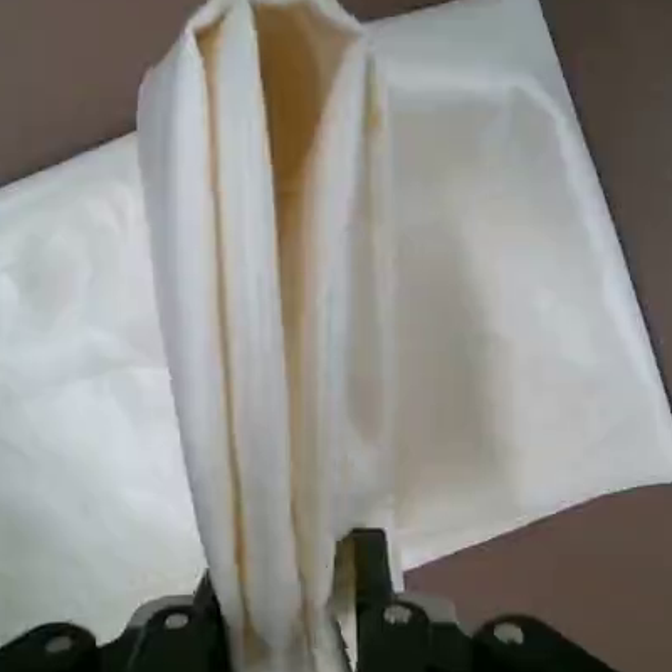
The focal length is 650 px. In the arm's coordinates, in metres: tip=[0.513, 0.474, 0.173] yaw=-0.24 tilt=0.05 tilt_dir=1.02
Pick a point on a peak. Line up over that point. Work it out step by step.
Peak: pixel (256, 259)
Where the gripper would land: (307, 556)
Gap right in the picture ≈ -0.006 m
Gap up in the picture ≈ 0.070 m
Picture right, in the arm's axes = (cos(yaw), sin(yaw)) = (cos(-0.24), sin(-0.24)) = (0.971, -0.238)
Picture up, in the arm's axes = (-sin(yaw), cos(yaw)) = (0.238, 0.971)
Move = gap right * picture right + gap up * picture up = -0.006 * (0.971, -0.238) + 0.070 * (0.238, 0.971) = (0.011, 0.069) m
Target = tip + move = (0.513, 0.474) + (0.011, 0.069) = (0.524, 0.543) m
Distance to move = sqrt(0.011^2 + 0.069^2) = 0.070 m
Lined up before moving (within 0.02 m)? 0.070 >= 0.02, so no
